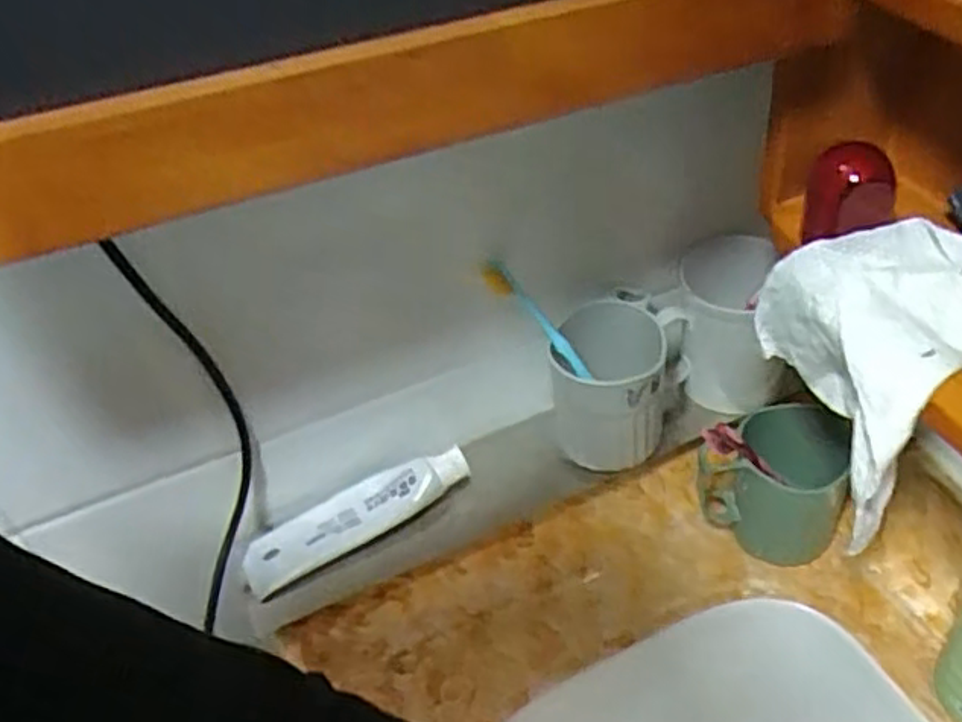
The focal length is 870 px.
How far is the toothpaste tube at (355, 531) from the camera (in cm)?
64.0
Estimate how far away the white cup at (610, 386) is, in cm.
65.9
